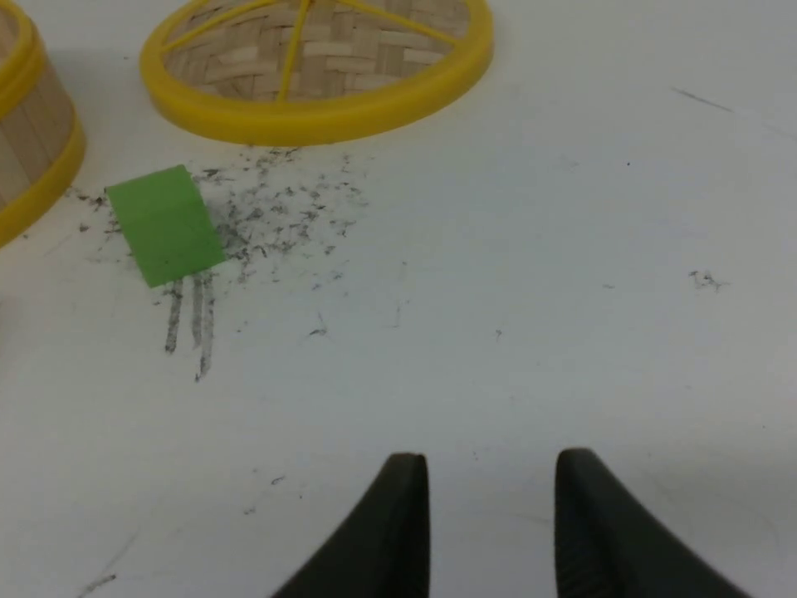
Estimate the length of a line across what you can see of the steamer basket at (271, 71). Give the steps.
Real span ≈ 20.2 cm
Edge pixels: (142, 72), (483, 72)
Span in pixels = 483 - 142 = 341 px
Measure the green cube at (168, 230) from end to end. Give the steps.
Real span ≈ 4.6 cm
Edge pixels: (146, 175), (186, 275)
Span in pixels = sqrt((186 - 146)^2 + (275 - 175)^2) = 108 px
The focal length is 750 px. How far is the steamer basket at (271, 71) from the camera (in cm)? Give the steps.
Depth = focal length * real span / span in pixels = 750 * 20.2 / 341 = 44.4 cm
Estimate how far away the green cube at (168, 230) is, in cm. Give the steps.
Depth = focal length * real span / span in pixels = 750 * 4.6 / 108 = 31.9 cm
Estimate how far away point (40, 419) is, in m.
0.28
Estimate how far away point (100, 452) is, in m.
0.27
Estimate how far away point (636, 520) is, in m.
0.09
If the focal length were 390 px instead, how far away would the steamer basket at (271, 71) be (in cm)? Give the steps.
Depth = focal length * real span / span in pixels = 390 * 20.2 / 341 = 23.1 cm
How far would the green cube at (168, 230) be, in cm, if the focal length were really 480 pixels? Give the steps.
Depth = focal length * real span / span in pixels = 480 * 4.6 / 108 = 20.4 cm
